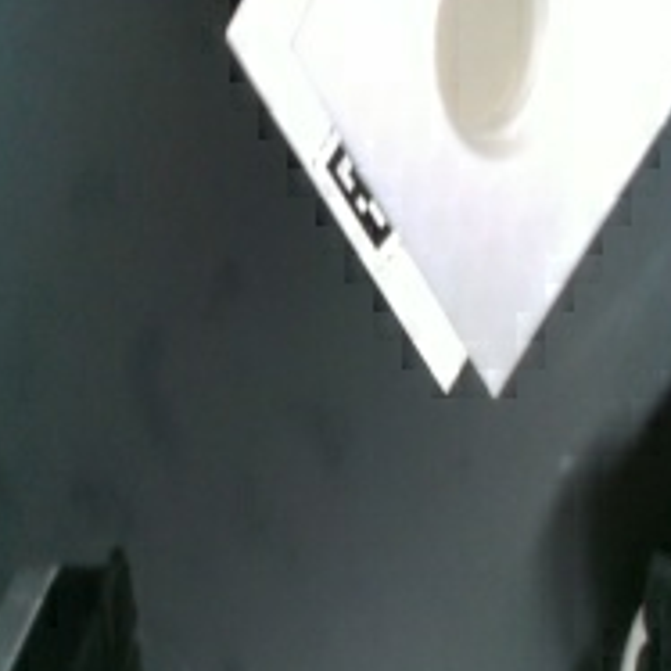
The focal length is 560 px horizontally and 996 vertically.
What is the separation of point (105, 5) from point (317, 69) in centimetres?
9.0

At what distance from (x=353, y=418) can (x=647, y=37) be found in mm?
106

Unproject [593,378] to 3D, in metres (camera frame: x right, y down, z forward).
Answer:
(0.082, 0.008, 0.179)

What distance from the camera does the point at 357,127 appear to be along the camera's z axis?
0.333 ft

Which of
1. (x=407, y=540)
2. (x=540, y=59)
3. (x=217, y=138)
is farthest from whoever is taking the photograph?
(x=407, y=540)

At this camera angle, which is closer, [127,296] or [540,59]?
[540,59]

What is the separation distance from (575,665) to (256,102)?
0.152m

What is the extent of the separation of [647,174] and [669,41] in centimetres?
7.5

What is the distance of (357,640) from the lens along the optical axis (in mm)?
197

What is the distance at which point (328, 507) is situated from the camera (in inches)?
7.39

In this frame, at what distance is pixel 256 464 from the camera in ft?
0.607

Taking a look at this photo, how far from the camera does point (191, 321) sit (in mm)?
177

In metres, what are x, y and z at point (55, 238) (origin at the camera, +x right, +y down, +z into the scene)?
(-0.084, -0.016, 0.172)

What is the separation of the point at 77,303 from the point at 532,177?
13.6 centimetres

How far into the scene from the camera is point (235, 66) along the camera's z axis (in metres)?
0.163

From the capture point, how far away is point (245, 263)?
0.173 m

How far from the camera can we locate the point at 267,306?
0.576 feet

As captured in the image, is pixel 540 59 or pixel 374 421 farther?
pixel 374 421

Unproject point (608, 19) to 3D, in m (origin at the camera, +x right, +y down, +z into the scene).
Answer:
(0.049, -0.032, 0.101)

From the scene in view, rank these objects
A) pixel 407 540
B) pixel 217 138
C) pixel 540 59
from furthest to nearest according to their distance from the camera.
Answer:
pixel 407 540, pixel 217 138, pixel 540 59

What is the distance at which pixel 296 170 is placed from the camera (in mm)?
168

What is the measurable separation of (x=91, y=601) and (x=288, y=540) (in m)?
0.117
